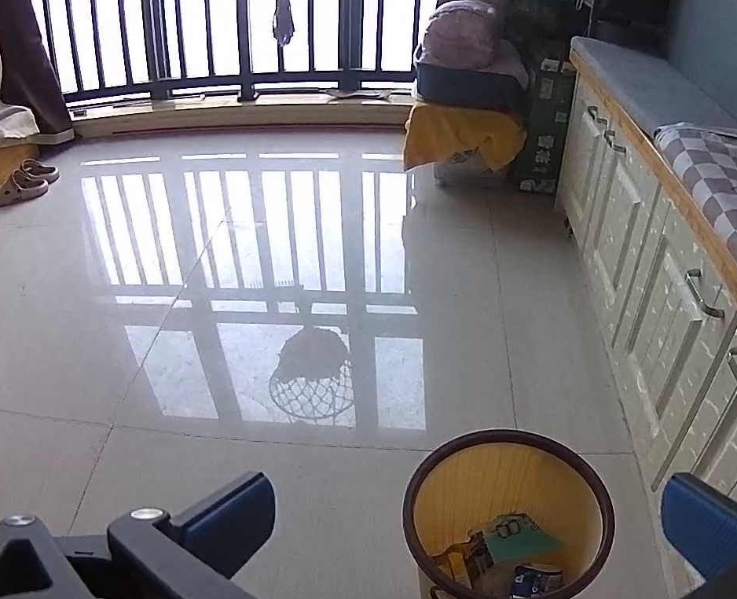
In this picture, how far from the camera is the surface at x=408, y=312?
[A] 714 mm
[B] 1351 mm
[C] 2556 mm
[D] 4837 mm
B
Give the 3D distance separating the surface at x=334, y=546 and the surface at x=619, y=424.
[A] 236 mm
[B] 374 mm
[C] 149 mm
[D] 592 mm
D
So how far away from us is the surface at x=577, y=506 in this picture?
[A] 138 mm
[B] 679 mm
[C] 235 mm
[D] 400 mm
B
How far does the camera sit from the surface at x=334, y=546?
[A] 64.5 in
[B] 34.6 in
B
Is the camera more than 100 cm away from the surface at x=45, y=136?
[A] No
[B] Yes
B
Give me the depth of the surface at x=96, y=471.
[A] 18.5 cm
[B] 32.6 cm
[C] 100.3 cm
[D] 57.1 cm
C
